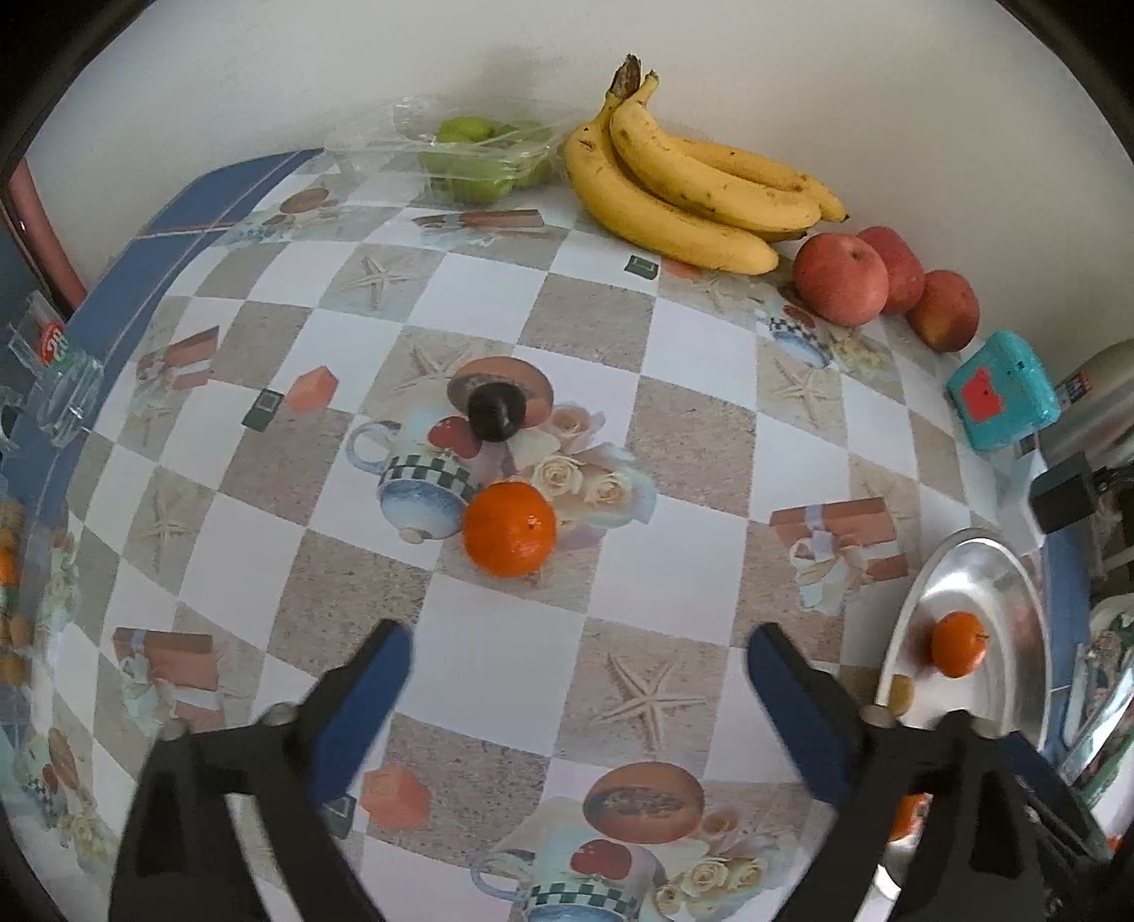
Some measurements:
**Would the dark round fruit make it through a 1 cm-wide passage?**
No.

